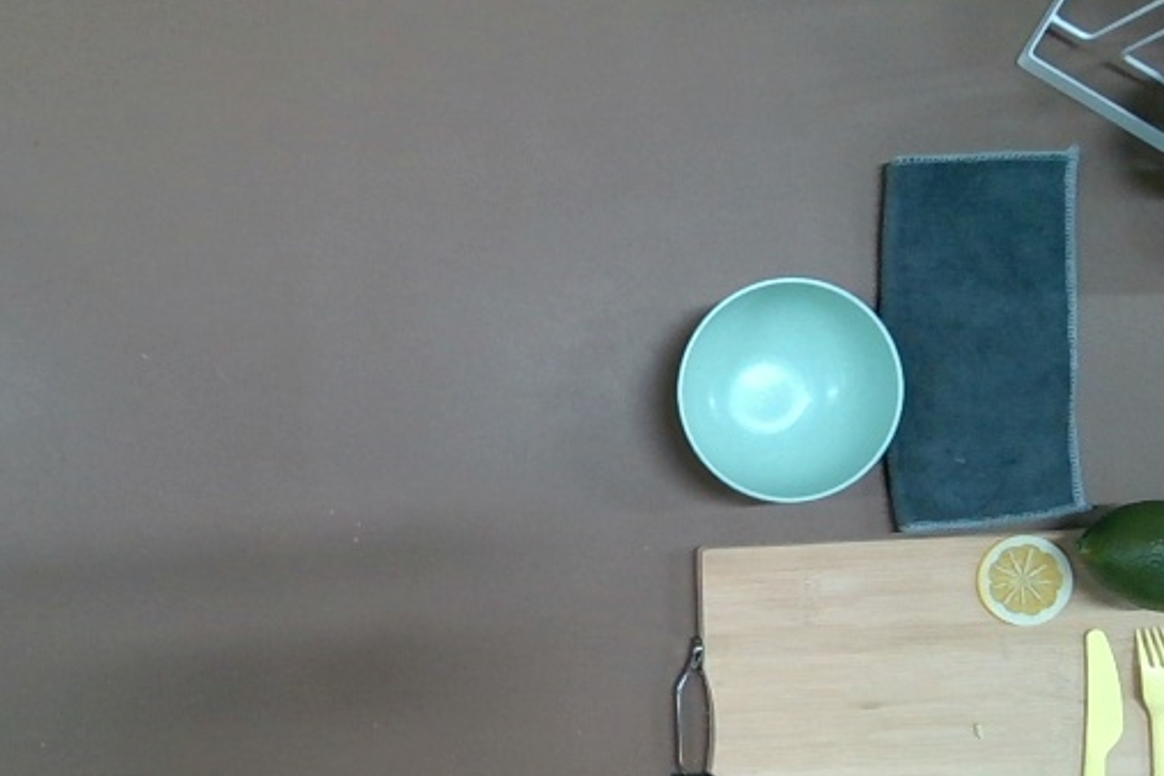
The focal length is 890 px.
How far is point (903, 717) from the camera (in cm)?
56.9
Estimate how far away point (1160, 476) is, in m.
0.569
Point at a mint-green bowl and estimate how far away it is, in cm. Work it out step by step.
Pixel: (793, 370)
Edges: (678, 390), (903, 390)
Apparent size = 903 - 678 = 225 px
Physical size: about 13.2 cm
Distance = focal length * physical size / apparent size = 890 * 13.2 / 225 = 52.2 cm
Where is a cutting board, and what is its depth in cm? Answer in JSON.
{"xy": [901, 751], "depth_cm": 56.9}
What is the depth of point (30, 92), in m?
0.590
